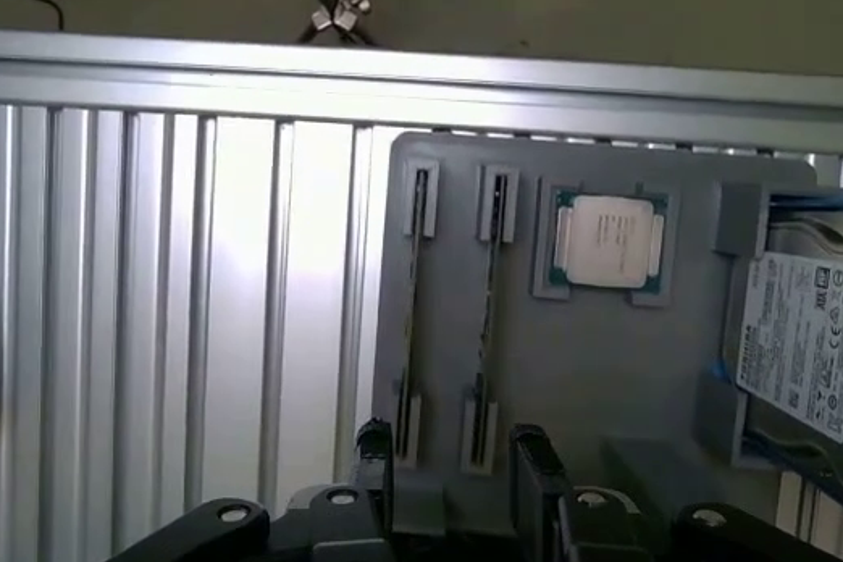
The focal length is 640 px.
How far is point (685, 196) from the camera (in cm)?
30.5
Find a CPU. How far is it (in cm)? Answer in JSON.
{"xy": [609, 246], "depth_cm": 29.5}
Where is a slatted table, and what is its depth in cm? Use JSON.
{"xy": [167, 310], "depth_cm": 32.6}
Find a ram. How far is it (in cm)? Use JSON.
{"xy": [488, 317], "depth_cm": 30.7}
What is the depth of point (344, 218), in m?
0.320
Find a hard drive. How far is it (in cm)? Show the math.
Location: (803, 343)
Endpoints: (822, 201), (822, 486)
Apparent size = 486 - 201 = 285 px
True size ~ 10.7 cm
Depth = focal length * true size / apparent size = 640 * 10.7 / 285 = 24.0 cm
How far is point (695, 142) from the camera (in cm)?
31.1
